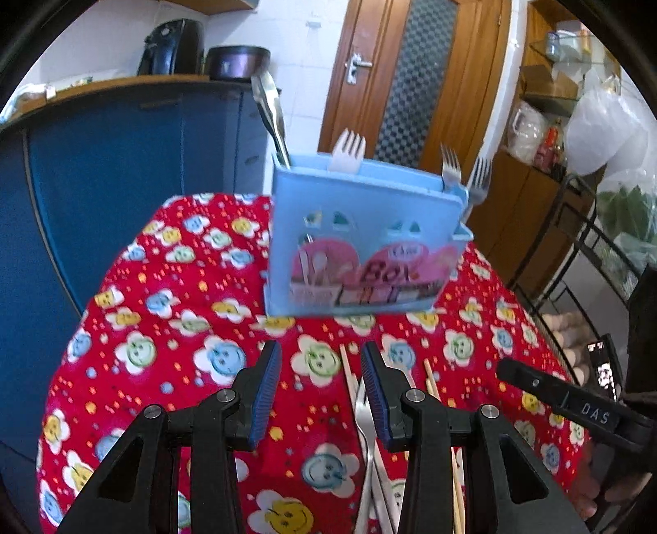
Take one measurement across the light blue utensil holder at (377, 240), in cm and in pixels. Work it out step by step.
Real size ~ 14.1 cm
Edge pixels: (364, 314), (376, 161)
Size in the image = sqrt((376 - 364)**2 + (314 - 161)**2) = 153 px
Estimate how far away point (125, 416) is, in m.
0.121
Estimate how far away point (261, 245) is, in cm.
31.8
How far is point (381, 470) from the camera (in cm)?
13.2
